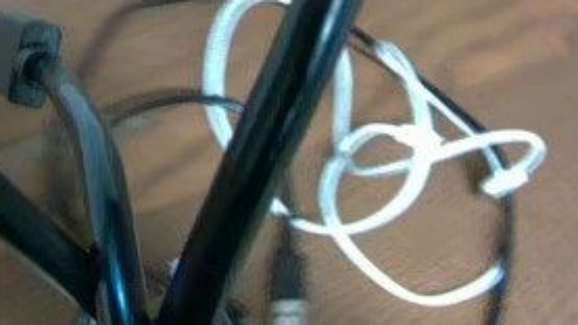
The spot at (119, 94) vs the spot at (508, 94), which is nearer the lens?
The spot at (119, 94)
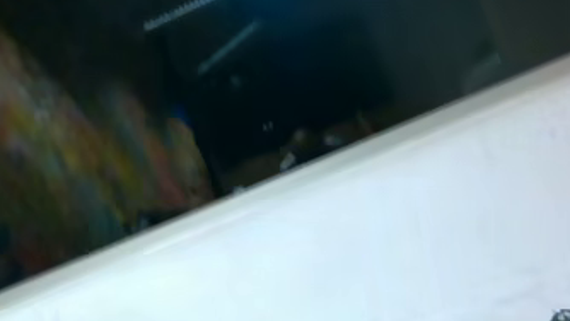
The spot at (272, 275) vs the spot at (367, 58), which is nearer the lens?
The spot at (272, 275)
